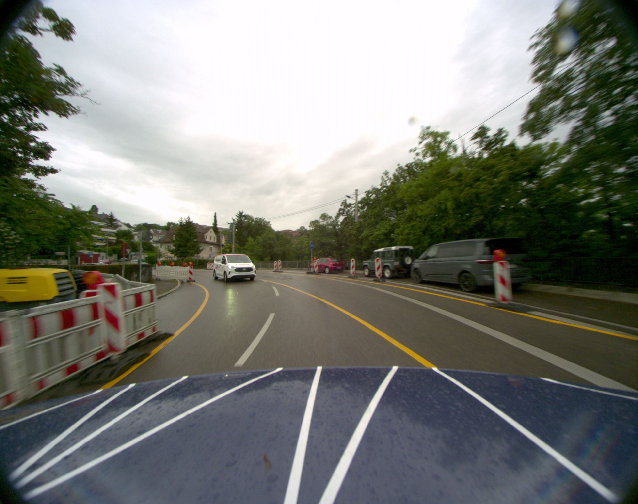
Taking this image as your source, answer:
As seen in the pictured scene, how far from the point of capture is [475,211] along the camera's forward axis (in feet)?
43.5

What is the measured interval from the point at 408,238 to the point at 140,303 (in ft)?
47.5

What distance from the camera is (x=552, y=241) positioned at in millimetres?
10298

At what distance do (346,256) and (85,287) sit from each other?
25041 millimetres

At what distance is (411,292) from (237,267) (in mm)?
10851

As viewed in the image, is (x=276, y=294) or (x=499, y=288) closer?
(x=499, y=288)

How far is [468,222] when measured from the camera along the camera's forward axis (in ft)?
43.0

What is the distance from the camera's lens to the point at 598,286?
8.31 m

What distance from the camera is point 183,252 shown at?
5176cm

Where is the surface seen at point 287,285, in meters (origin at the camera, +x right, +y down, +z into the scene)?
(-1.89, 1.80, 12.87)

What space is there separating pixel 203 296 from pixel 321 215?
64.7ft

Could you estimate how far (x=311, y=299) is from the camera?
8.48 m

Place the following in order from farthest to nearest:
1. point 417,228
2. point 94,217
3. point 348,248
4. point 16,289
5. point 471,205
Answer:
point 348,248, point 417,228, point 471,205, point 94,217, point 16,289

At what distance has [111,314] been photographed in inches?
125

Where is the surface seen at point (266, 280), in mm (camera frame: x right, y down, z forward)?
(-4012, 1914, 16751)

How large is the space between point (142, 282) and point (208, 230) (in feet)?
178

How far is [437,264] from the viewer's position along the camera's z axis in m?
9.49

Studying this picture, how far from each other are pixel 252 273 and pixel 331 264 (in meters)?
7.70

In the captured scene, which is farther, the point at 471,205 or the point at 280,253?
the point at 280,253

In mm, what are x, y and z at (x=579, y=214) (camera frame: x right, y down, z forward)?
(11967, -1842, 10343)

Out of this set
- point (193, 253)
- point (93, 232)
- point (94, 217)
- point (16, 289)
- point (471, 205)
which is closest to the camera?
point (16, 289)

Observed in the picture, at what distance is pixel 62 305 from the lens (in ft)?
19.5
